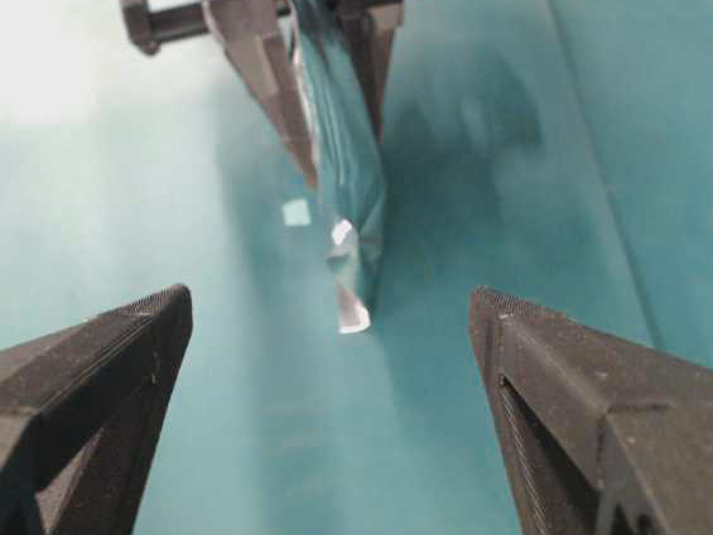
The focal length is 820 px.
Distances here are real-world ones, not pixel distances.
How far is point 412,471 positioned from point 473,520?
3.4 cm

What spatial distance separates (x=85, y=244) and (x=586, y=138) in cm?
25.7

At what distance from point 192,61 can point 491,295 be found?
336 mm

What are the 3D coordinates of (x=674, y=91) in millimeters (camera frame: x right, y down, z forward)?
(165, -91, 430)

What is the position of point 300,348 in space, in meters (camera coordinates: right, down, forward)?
(-0.026, 0.038, 0.386)

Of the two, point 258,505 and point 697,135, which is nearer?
point 258,505

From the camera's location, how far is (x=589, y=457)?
3.78 inches

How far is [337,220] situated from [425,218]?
16.4 cm

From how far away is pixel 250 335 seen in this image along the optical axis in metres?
0.388

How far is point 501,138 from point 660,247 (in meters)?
0.095

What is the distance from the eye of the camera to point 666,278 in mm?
396

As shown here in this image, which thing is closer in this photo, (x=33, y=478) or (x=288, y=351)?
(x=33, y=478)

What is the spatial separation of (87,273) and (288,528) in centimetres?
15.6

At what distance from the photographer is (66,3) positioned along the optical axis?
1.472ft

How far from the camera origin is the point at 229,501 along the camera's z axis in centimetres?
36.4

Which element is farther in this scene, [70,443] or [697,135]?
[697,135]

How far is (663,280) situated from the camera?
396mm

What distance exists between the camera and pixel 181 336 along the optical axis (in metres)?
0.148

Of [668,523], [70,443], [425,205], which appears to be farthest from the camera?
[425,205]

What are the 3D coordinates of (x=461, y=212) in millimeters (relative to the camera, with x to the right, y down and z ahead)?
(52, -27, 408)

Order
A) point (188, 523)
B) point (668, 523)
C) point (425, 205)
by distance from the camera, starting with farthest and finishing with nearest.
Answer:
point (425, 205) > point (188, 523) > point (668, 523)

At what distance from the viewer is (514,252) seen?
1.313ft

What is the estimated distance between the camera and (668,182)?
0.413 metres
